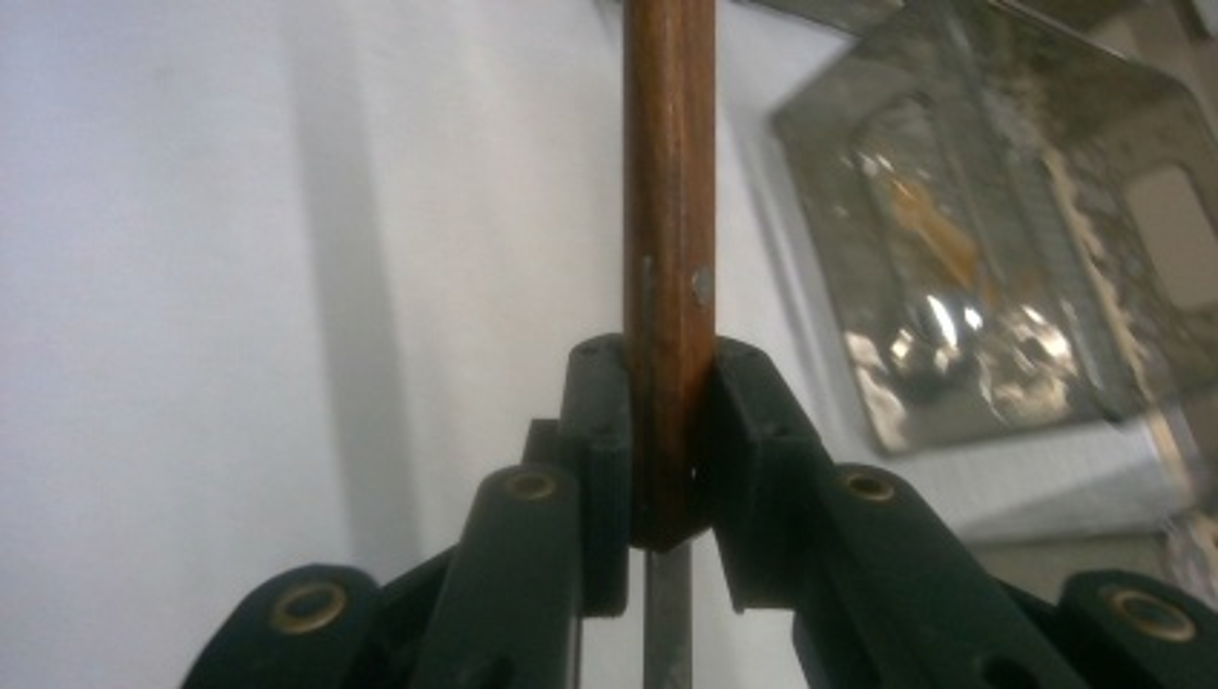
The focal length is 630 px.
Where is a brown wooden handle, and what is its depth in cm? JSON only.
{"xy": [667, 173], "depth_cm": 8.4}
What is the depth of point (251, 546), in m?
0.125
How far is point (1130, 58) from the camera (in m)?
0.294
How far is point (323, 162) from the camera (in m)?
0.157
